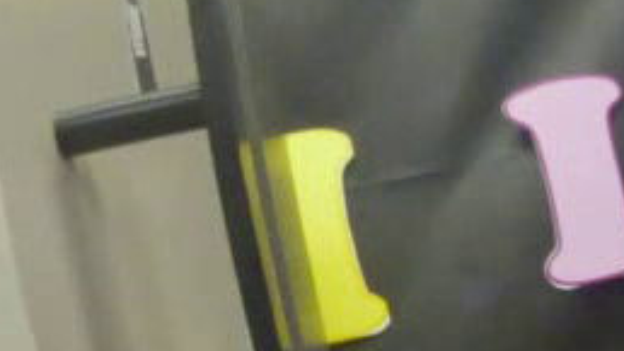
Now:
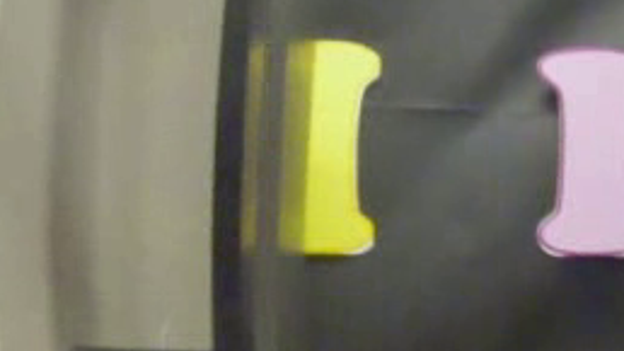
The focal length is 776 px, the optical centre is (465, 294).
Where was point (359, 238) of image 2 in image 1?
[376, 317]
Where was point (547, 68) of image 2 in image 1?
[513, 110]
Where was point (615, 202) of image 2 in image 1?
[612, 223]
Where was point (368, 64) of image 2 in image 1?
[340, 145]
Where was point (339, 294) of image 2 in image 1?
out of view
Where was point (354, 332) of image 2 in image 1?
out of view
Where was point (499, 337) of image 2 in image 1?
out of view
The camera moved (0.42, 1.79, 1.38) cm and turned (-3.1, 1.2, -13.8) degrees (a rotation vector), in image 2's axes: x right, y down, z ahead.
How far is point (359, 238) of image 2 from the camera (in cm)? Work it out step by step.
Match in image 1: (376, 317)
Lens distortion: too large to triangulate
Depth by eye: about 92.0 cm
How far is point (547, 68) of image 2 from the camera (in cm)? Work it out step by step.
Match in image 1: (513, 110)
Lens distortion: too large to triangulate
Depth by eye: about 92.9 cm
